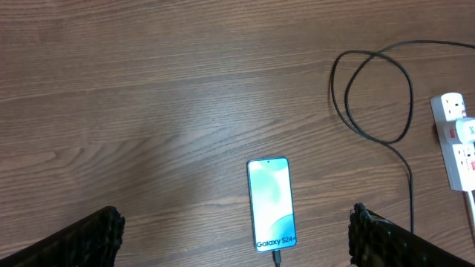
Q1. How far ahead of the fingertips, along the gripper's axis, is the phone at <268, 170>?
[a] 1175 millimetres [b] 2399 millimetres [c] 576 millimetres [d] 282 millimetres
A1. d

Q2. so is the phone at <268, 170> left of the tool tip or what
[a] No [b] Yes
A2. a

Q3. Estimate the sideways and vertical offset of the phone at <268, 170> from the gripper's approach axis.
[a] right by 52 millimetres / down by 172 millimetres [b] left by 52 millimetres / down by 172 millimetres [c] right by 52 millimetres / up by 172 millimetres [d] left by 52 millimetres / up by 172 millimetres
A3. a

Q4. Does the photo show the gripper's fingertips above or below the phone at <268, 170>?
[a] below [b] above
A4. a

